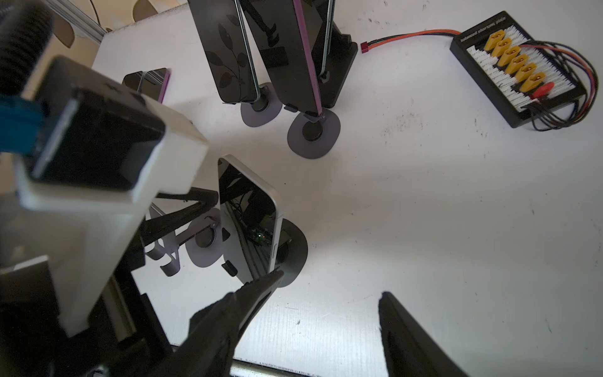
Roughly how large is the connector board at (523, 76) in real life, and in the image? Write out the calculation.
Physical size ≈ 13.8 cm
Edge pixels: (480, 23), (549, 108)
Size in the image = √((549 - 480)² + (108 - 23)²) = 109 px
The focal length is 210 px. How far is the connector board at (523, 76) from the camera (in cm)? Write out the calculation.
Distance = focal length × physical size / size in the image = 210 × 13.8 / 109 = 26.6 cm
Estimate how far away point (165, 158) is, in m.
0.095
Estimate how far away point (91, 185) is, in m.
0.083
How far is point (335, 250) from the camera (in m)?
0.276
